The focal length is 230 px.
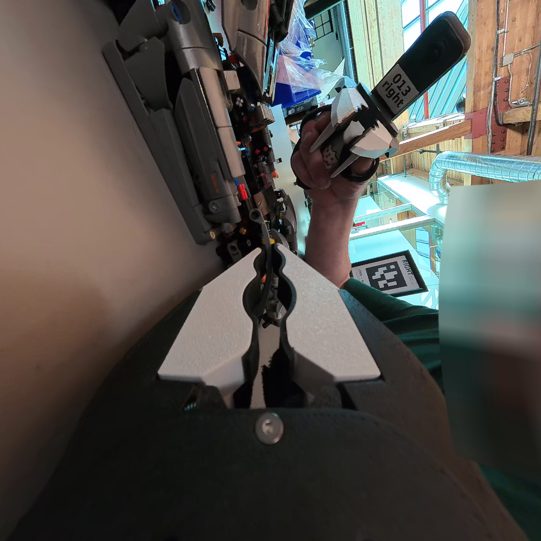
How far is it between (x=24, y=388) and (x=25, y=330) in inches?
0.61

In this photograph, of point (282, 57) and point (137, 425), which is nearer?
point (137, 425)

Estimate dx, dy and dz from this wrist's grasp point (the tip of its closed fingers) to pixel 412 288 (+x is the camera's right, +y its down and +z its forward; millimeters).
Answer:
(638, 97, 867)

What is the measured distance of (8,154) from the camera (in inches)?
2.70

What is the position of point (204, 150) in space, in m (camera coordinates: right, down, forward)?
(-0.035, -0.063, 0.119)

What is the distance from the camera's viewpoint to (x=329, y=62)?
193.58 inches

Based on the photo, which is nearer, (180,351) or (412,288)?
(180,351)

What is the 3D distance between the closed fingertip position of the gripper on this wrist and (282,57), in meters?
0.42

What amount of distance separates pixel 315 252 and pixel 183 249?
0.33 metres

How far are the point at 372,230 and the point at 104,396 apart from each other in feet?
14.97

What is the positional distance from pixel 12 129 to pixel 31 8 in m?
0.05

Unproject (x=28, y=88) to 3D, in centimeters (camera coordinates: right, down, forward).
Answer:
(-8.2, -6.2, 7.7)

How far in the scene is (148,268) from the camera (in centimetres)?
10.9

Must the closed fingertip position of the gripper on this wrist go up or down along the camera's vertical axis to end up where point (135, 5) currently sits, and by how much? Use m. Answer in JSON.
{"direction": "up", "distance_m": 0.098}

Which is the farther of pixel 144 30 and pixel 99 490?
pixel 144 30

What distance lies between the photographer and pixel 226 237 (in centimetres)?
17.2

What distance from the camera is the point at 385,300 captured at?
461 millimetres

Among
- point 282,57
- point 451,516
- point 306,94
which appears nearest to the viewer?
point 451,516

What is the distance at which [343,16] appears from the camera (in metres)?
4.69

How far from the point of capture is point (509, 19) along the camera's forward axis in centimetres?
265.7

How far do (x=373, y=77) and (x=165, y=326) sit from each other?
6.57 metres

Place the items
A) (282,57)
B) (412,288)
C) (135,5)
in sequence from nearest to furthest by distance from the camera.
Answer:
(135,5)
(282,57)
(412,288)

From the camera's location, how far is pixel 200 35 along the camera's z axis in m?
0.10

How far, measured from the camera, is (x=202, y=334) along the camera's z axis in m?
0.07

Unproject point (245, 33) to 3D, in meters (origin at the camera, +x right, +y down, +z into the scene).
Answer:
(-0.013, -0.119, 0.114)

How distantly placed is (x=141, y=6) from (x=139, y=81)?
0.086 ft

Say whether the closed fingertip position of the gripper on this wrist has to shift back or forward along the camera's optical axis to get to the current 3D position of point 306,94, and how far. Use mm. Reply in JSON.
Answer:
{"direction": "forward", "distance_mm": 292}
